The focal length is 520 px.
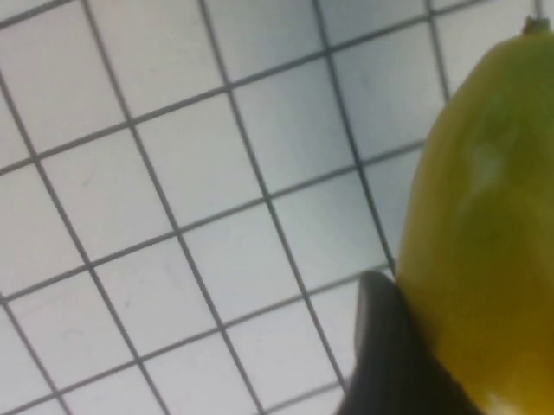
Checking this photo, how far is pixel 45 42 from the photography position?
7.77 inches

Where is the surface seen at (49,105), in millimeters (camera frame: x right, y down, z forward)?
(-87, -43, 204)

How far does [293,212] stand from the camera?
8.78 inches

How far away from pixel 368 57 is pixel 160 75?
8.1 centimetres

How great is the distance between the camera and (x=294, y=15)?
0.663 feet

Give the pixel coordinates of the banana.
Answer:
(485, 243)

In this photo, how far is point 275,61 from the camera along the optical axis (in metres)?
0.206

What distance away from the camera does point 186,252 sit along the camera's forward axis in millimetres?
224

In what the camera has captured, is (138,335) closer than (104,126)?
No

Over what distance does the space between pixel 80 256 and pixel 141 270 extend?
25mm

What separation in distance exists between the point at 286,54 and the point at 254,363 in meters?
0.137

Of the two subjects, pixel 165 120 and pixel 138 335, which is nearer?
pixel 165 120

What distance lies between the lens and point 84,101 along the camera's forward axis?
20.4 cm

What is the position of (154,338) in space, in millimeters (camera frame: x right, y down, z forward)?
(-54, 54, 237)

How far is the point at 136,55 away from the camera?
20.1 centimetres

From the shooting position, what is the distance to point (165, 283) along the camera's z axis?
227 mm

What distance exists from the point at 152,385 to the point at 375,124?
0.153 metres
